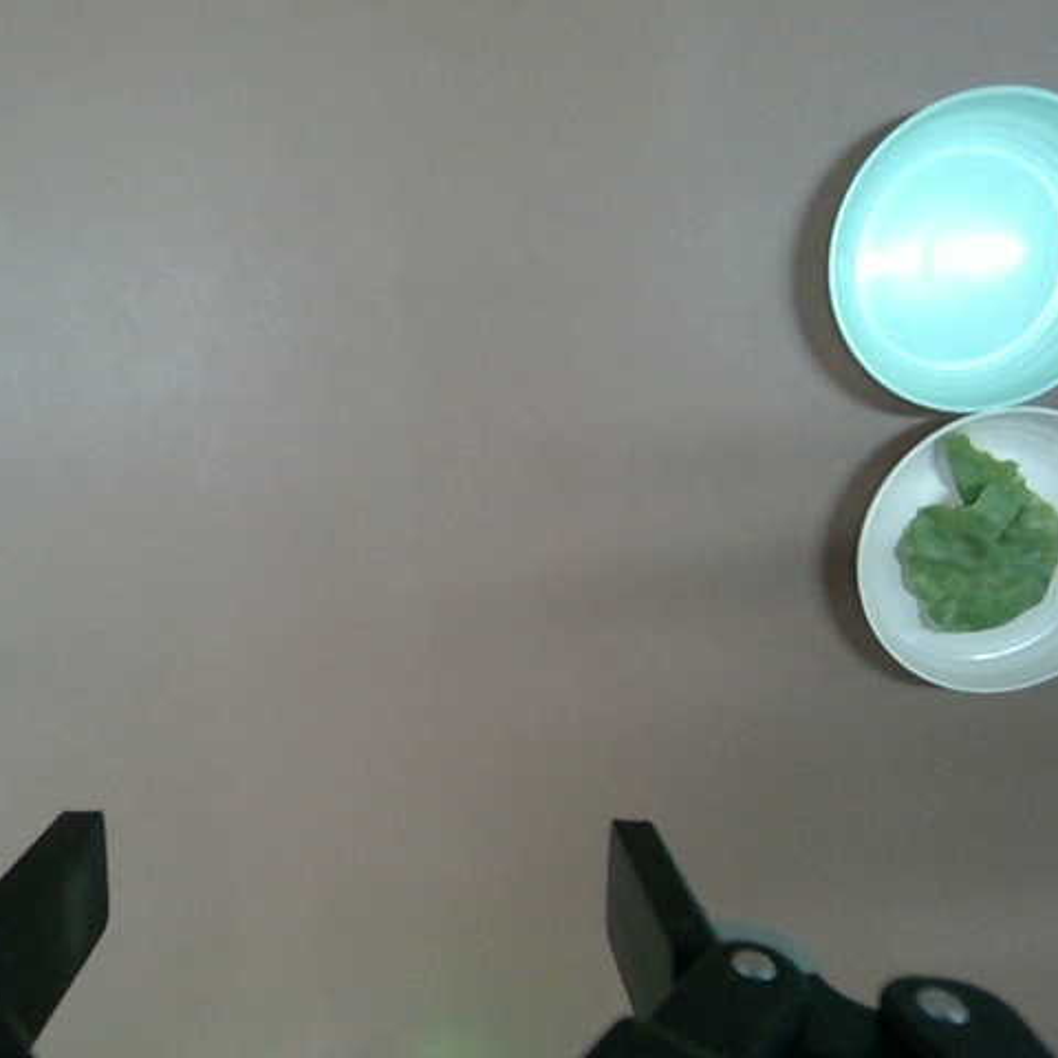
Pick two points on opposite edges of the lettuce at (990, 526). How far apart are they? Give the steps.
True size ≈ 12.0 cm
Endpoints: (941, 632), (1018, 470)
Size in the image = √((1018 - 941)² + (632 - 470)²) = 179 px
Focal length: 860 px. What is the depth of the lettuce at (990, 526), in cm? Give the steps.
Depth = focal length × true size / size in the image = 860 × 12.0 / 179 = 57.7 cm
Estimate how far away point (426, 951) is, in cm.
66.1
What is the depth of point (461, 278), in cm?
56.8
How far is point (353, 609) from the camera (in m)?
0.611
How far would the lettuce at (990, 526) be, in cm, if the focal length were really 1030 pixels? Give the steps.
Depth = focal length × true size / size in the image = 1030 × 12.0 / 179 = 69.1 cm
